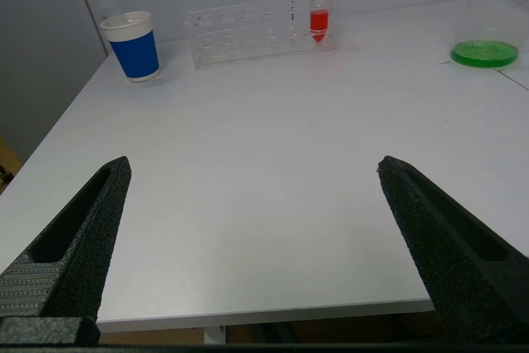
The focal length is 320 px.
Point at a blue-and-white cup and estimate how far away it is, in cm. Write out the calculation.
Location: (128, 28)
Endpoints: (114, 51), (155, 43)
Apparent size = √((155 - 114)² + (51 - 43)²) = 42 px
Real size ≈ 6.5 cm
Distance = focal length · real size / apparent size = 320 · 6.5 / 42 = 49.5 cm
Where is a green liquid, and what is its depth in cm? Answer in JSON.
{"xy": [474, 53], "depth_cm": 40.9}
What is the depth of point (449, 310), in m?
0.08
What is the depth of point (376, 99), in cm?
38.6
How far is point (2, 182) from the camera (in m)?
1.80
